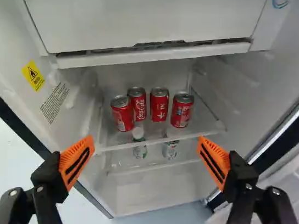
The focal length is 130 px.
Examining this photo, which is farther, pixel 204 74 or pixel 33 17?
pixel 204 74

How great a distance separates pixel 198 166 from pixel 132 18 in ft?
2.07

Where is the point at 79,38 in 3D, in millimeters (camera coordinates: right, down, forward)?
(-98, -103, 177)

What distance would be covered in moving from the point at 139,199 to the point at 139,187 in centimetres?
4.9

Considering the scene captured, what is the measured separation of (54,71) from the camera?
0.688 ft

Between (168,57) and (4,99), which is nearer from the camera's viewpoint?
(4,99)

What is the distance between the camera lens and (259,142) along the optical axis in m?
0.31

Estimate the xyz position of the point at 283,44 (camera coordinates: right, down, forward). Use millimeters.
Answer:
(236, -119, 230)

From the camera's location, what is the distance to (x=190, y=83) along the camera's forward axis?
0.58 meters

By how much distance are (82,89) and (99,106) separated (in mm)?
148

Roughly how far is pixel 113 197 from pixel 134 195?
11.8 cm

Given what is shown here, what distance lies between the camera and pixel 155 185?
24.60 inches

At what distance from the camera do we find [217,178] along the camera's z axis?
134 millimetres

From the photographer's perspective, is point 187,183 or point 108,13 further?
point 187,183

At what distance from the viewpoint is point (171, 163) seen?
1.671 feet

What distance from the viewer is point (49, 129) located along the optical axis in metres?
0.18

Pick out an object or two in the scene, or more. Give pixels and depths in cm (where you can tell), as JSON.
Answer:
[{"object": "clear shelf", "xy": [163, 140]}, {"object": "small white-lined fridge", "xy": [145, 194], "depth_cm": 59.9}]

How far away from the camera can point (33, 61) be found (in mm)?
165
